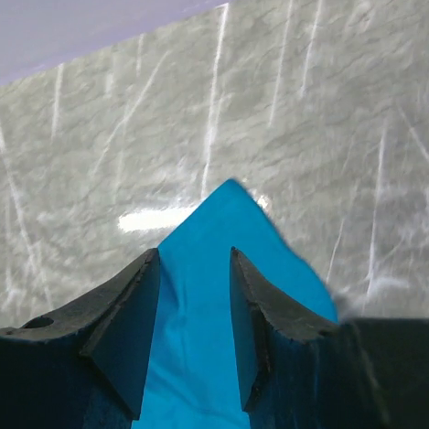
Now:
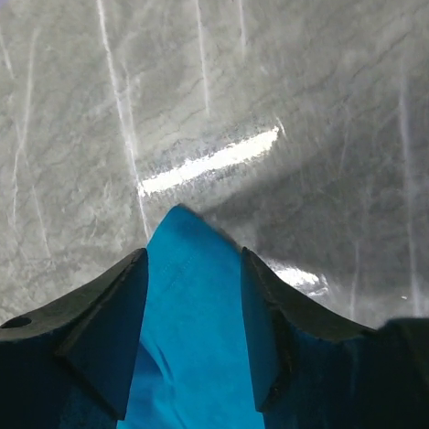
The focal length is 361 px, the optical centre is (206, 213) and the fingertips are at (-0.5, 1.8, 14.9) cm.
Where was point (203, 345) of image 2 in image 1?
[220, 283]
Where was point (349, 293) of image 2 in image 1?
[332, 251]
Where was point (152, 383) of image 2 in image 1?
[168, 313]
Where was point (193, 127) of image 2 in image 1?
[257, 132]
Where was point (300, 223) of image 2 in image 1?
[310, 202]
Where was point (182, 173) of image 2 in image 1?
[241, 158]
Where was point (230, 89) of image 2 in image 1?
[288, 114]
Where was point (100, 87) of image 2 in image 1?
[201, 94]
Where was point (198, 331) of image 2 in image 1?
[219, 272]
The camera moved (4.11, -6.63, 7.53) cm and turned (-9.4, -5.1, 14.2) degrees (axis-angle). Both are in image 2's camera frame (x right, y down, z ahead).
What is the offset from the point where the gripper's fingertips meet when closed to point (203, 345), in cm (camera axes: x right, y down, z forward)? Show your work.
Same point in image 1: (220, 283)
Lens distortion: small
Without the rotation = (220, 283) rotated by (9.4, 5.1, -14.2) degrees = (261, 214)
Disparity in y = 214 − 345 = -131 px
Pixels from centre = 214 − 213 = 1 px
Depth = (focal length × move down − pixels from centre × move ahead) / disparity = (361 × (-6.63) − 1 × 7.53) / (-131) = (-2393.43 − 7.53) / (-131) = -2400.96 / (-131) = 18.3 cm
Right of the camera = (x − centre x) × depth / focal length = (203 − 206) × 18.3 / 361 = -0.2 cm
Down from the camera = (y − centre y) × depth / focal length = (345 − 213) × 18.3 / 361 = 6.7 cm
Offset = (right, down, depth) − fingertips = (-0.2, 6.7, 18.3) − (-0.5, 1.8, 14.9) = (0.3, 4.9, 3.4) cm
Would closing now pinch that exact spot? no
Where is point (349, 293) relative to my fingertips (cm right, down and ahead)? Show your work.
Same point in image 1: (332, 251)
Lens distortion: small
Without the rotation = (332, 251) rotated by (9.4, 5.1, -14.2) degrees = (368, 155)
Disparity in y = 155 − 293 = -138 px
Pixels from centre = 155 − 213 = -58 px
Depth = (focal length × move down − pixels from centre × move ahead) / disparity = (361 × (-6.63) − (-58) × 7.53) / (-138) = (-2393.43 − (-436.74)) / (-138) = -1956.69 / (-138) = 14.2 cm
Right of the camera = (x − centre x) × depth / focal length = (349 − 206) × 14.2 / 361 = 5.6 cm
Down from the camera = (y − centre y) × depth / focal length = (293 − 213) × 14.2 / 361 = 3.1 cm
Offset = (right, down, depth) − fingertips = (5.6, 3.1, 14.2) − (-0.5, 1.8, 14.9) = (6.1, 1.3, -0.7) cm
Would closing now pinch that exact spot? no
